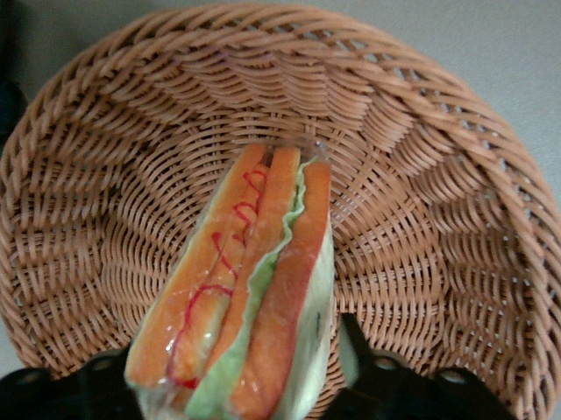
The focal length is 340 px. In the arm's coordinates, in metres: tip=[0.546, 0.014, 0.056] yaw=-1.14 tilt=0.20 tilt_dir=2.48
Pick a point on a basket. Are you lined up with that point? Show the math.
Basket: at (444, 214)
Going straight down, the gripper lands at: (274, 283)
Gap right in the image ≈ 0.088 m
Gap up in the image ≈ 0.049 m
Image right, in the arm's axes = (cos(yaw), sin(yaw)) = (cos(-1.14), sin(-1.14)) = (0.418, -0.909)
Image up, in the arm's axes = (-sin(yaw), cos(yaw)) = (0.909, 0.418)
Move = gap right * image right + gap up * image up = 0.088 * (0.418, -0.909) + 0.049 * (0.909, 0.418) = (0.081, -0.060) m
New position = tip + move = (0.546, 0.014) + (0.081, -0.060) = (0.627, -0.046) m
Length of the move = sqrt(0.081^2 + (-0.060)^2) = 0.101 m
Lined up (within 0.02 m)? 0.101 >= 0.02, so no
